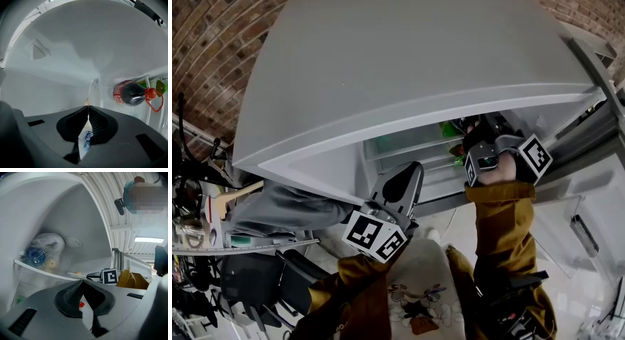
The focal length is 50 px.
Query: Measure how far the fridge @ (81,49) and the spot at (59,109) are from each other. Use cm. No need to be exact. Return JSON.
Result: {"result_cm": 30}
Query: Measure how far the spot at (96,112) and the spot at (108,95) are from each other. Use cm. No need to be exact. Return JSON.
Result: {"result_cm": 33}
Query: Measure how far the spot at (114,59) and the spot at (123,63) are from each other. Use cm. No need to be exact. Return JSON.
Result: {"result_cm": 3}
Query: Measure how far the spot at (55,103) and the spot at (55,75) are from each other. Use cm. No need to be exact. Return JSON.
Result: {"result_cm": 16}
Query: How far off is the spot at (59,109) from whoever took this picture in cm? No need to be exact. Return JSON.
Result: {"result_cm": 25}
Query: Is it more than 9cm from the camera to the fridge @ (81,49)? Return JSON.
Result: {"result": false}
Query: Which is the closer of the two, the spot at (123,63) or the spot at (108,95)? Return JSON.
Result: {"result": "spot at (123,63)"}
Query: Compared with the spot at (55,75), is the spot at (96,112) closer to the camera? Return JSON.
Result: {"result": true}
